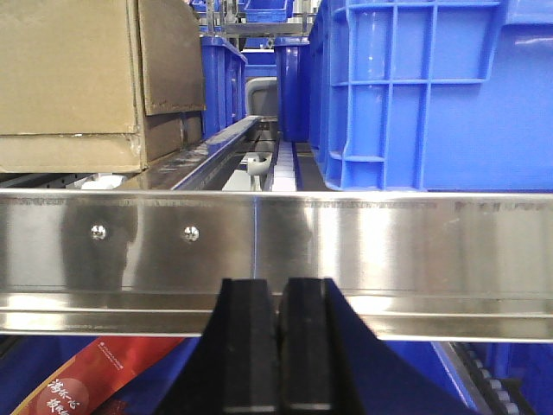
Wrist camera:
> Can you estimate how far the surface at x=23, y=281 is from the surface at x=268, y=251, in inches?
About 6.1 inches
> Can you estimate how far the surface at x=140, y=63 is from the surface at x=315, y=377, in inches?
About 14.9 inches
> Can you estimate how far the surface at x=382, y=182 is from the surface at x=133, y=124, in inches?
About 9.3 inches
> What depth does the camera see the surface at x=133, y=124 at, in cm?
About 40.0 centimeters
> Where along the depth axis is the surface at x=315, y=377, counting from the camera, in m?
About 0.079 meters
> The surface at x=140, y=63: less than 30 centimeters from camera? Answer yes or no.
No
